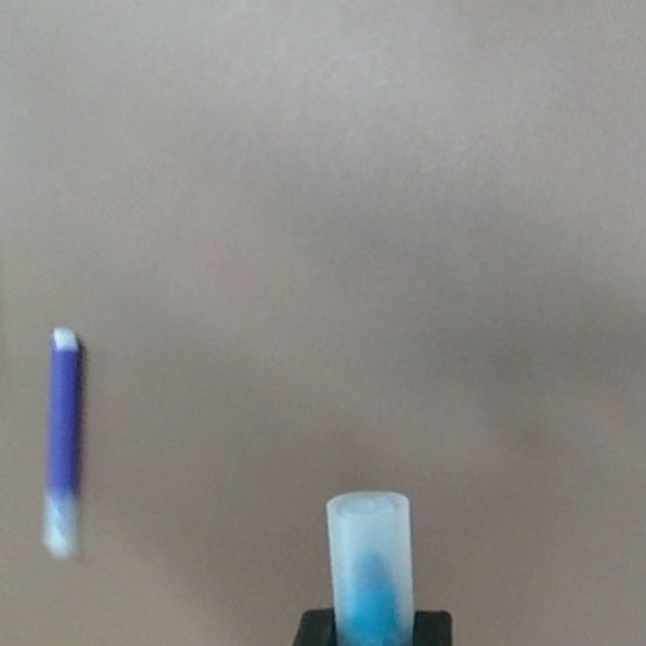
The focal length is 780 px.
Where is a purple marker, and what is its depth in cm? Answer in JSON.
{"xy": [67, 361], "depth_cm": 47.0}
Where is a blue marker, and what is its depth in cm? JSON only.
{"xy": [367, 522], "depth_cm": 14.0}
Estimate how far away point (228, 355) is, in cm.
43.5
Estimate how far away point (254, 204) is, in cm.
42.8
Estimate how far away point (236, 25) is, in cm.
43.4
